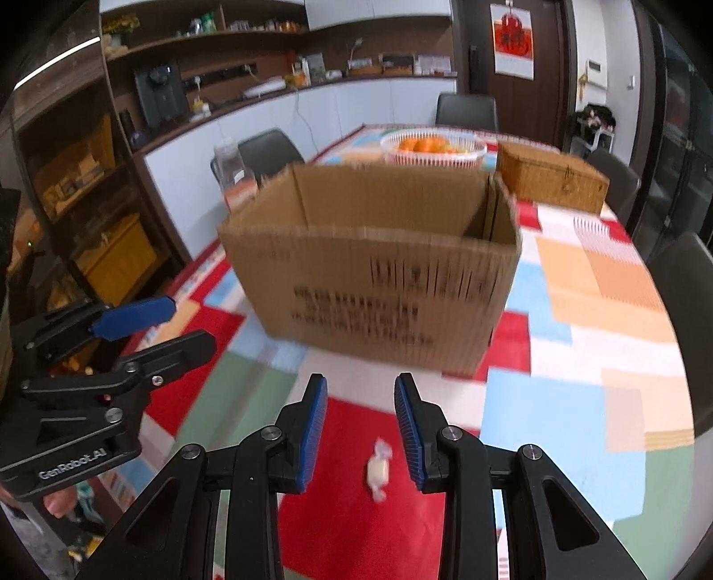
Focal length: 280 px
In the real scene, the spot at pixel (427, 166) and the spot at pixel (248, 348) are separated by 285 millimetres, point to point.
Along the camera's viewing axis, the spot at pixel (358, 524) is 172 millimetres out.
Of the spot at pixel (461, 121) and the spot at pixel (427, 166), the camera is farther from the spot at pixel (461, 121).
